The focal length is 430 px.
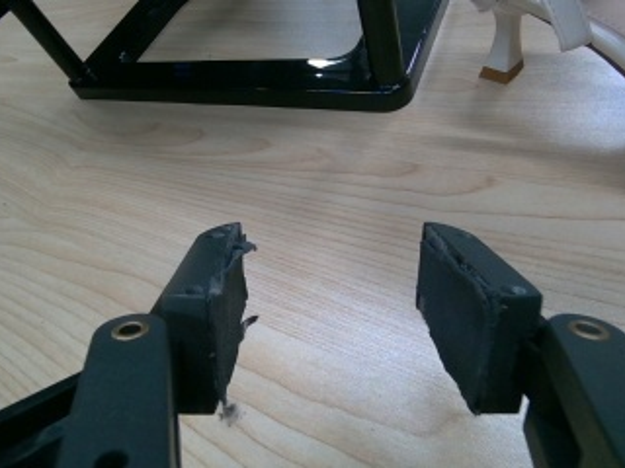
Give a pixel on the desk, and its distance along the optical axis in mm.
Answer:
[30, 225], 261 mm

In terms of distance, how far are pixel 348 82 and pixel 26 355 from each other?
0.709 ft

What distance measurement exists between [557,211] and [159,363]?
163 millimetres

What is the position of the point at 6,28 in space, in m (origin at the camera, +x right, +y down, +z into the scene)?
(-0.351, -0.237, 0.471)

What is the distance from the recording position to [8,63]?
414 millimetres

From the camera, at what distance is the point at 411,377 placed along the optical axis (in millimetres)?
151

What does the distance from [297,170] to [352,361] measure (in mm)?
104

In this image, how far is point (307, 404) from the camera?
0.511 feet

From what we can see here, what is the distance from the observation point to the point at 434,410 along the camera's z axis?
14.3cm

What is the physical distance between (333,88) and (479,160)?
0.284 ft

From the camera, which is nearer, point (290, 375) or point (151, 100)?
point (290, 375)

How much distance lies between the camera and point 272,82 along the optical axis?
0.814 ft

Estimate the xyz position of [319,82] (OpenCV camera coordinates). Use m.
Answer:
(0.004, -0.084, 0.235)

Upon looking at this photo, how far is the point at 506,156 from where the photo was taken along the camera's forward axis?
0.19 metres

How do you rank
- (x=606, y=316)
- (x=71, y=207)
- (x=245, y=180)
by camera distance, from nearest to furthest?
1. (x=606, y=316)
2. (x=245, y=180)
3. (x=71, y=207)

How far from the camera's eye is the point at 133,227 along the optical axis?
0.23 meters

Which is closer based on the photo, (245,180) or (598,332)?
(598,332)

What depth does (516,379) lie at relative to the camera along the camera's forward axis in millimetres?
75
